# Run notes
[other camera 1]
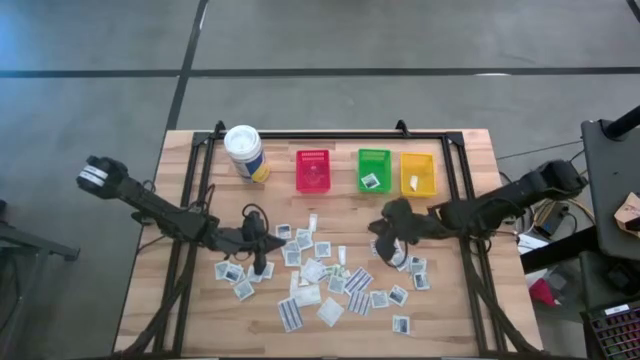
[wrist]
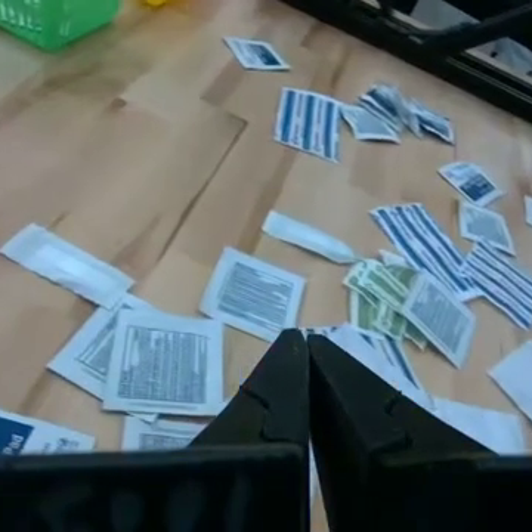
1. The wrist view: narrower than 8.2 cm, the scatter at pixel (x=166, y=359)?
yes
